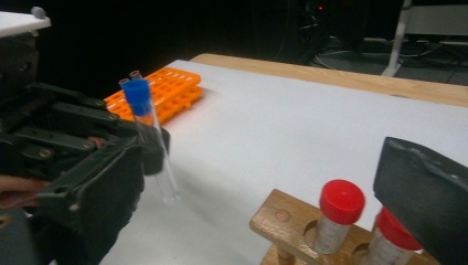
### If this photo were mirrored by mistake, on which side of the blue cap near [135, 87] would the wooden block near [283, 222] appear, left or right?
Options: left | right
left

### Suppose the photo is turned upside down. Does the blue cap near [135, 87] end up nearer the top than the wooden block near [283, 222]?
Options: yes | no
no

### Which arrow key, left or right, moves a cursor on this image from the wooden block near [283, 222] toward the blue cap near [135, 87]?
Options: left | right
left

### Sliding a ruler held flat across the picture from its top edge downward, which of the wooden block near [283, 222] or the blue cap near [135, 87] does the ruler reach first?
Options: the blue cap | the wooden block
the blue cap

